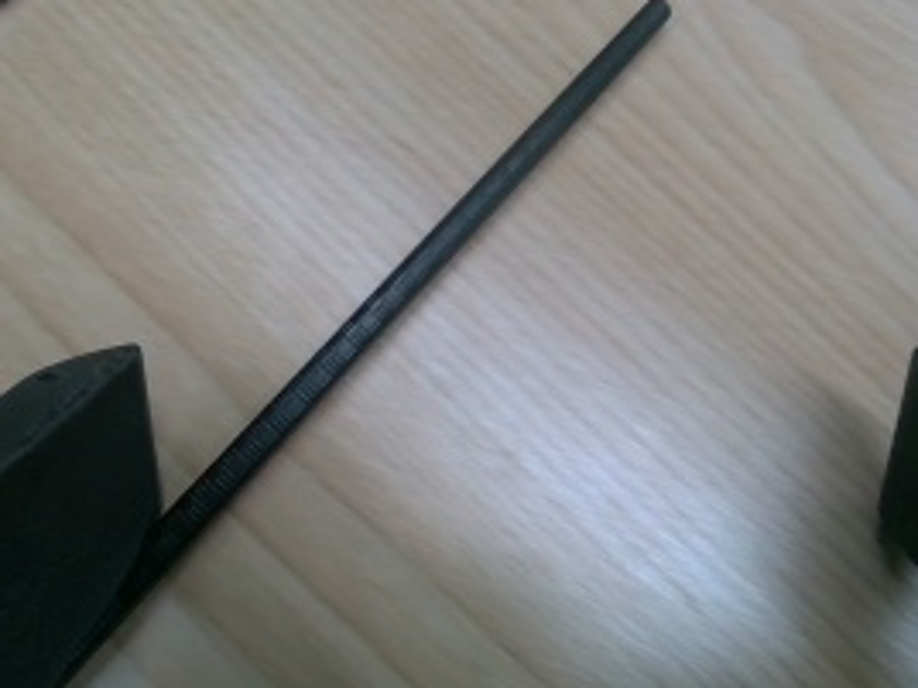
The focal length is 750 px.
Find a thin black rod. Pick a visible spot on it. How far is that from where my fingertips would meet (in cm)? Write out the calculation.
Where the fingertips would meet: at (509, 388), depth ≈ 11.2 cm
Thin black rod: at (289, 409), depth ≈ 9.8 cm
Forward = object depth - fingertip depth = 9.8 - 11.2 = -1.4 cm
Right of the fingertips ≈ -3.0 cm
Down from the fingertips ≈ 0.2 cm
Straight-line distance = √(forward² + right² + down²) = √((-1.4)² + (-3.0)² + 0.2²) = 3.3 cm
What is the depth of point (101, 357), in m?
0.078
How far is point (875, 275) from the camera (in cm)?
10.6
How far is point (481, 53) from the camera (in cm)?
12.1
